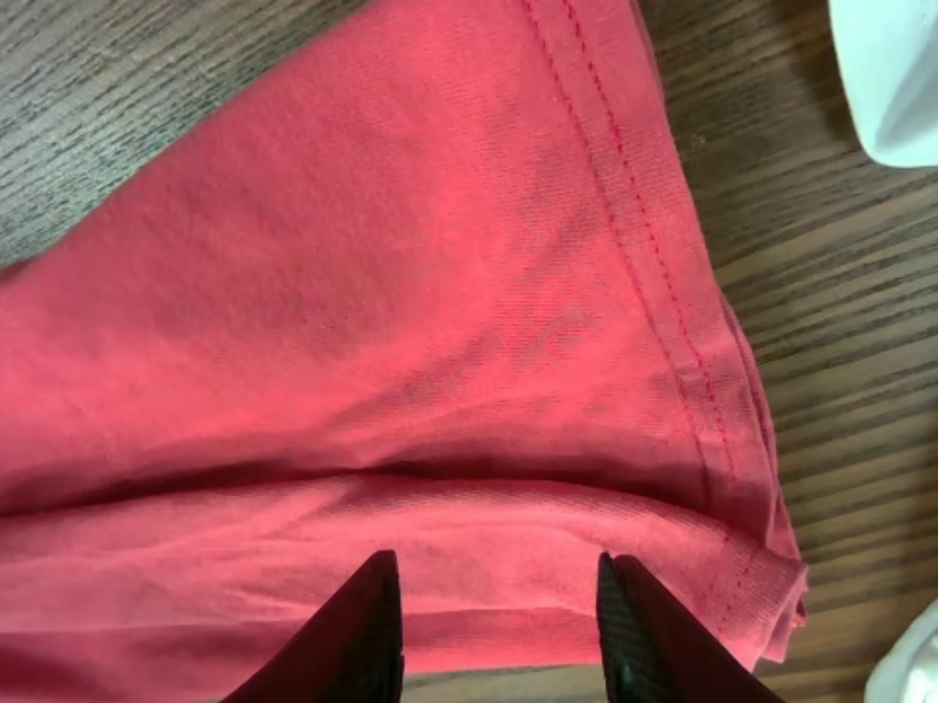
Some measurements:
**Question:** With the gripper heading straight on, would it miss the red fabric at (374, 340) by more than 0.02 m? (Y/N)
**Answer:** Y

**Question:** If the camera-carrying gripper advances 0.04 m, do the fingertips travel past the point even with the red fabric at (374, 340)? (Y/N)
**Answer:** N

